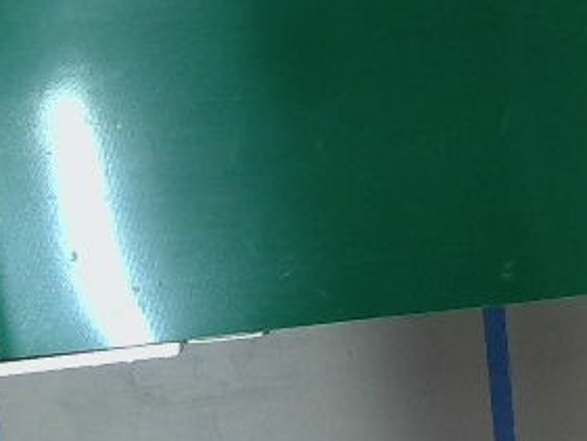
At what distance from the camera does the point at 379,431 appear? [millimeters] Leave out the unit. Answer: 461
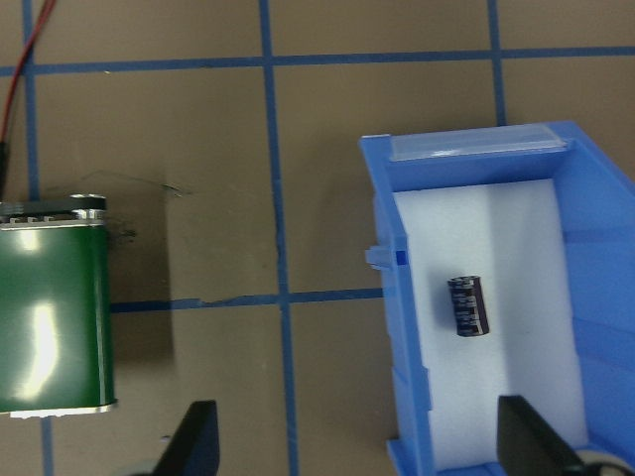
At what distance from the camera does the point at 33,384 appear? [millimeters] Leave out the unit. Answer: 379
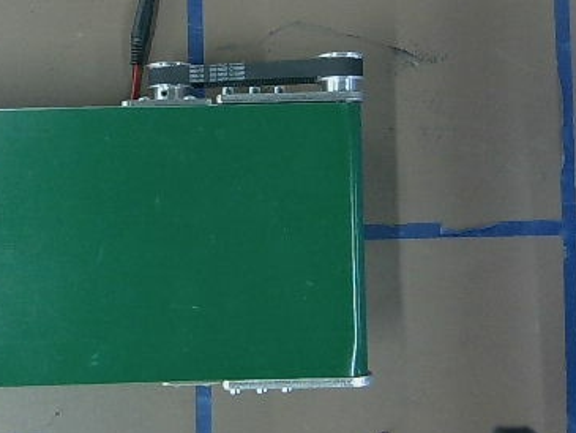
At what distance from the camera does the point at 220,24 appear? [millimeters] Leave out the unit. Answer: 460
